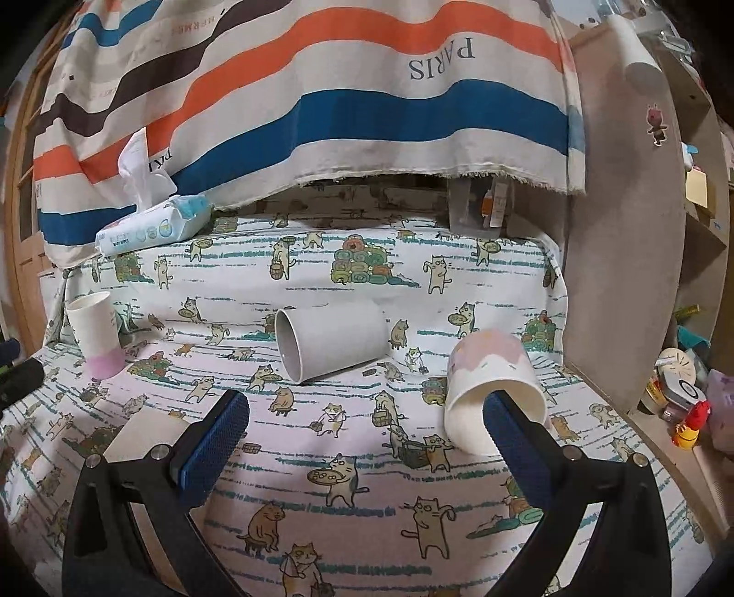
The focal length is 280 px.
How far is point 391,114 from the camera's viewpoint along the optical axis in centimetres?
28.8

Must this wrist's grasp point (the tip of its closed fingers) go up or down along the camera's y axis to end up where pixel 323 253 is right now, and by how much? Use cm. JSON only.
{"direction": "up", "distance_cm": 10.6}

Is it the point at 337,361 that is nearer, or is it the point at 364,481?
the point at 364,481

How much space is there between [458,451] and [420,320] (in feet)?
0.66

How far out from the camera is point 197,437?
0.229ft

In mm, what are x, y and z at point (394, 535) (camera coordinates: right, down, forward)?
(17, 140, 134)

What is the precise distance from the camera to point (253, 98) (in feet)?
0.95

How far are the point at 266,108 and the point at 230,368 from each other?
13.85 inches

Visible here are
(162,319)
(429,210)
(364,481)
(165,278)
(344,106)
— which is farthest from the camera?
(429,210)

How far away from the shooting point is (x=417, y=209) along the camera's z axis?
1.538ft

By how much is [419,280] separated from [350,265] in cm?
8.9

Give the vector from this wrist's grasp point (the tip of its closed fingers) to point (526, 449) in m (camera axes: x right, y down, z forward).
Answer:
(0.049, 0.007, -0.059)

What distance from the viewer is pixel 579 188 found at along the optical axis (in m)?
0.26

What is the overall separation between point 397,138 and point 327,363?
28.6 cm

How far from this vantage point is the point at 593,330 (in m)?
0.28

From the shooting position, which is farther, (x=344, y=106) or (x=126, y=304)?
(x=126, y=304)

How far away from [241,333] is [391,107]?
1.225 feet

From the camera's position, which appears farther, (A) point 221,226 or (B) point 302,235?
(A) point 221,226

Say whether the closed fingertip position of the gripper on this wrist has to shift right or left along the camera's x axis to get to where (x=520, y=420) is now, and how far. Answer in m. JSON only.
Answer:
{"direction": "right", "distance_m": 0.052}

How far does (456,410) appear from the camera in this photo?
0.649ft

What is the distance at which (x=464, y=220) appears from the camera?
1.113ft

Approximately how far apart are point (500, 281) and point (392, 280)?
0.504 feet

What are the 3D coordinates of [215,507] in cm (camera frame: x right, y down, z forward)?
(-10.6, 13.8, 14.0)

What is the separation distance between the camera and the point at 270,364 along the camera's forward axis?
0.33 metres

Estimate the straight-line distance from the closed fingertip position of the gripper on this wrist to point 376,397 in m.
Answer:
0.15

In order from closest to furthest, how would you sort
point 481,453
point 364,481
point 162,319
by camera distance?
point 364,481 < point 481,453 < point 162,319

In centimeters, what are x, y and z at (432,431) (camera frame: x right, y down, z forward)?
(5.9, 11.0, 23.3)
